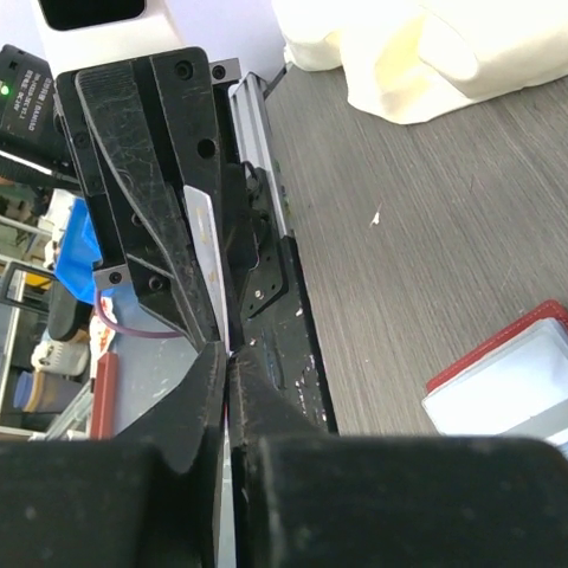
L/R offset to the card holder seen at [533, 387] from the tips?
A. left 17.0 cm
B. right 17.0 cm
B
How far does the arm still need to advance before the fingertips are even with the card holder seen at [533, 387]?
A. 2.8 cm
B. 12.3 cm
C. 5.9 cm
C
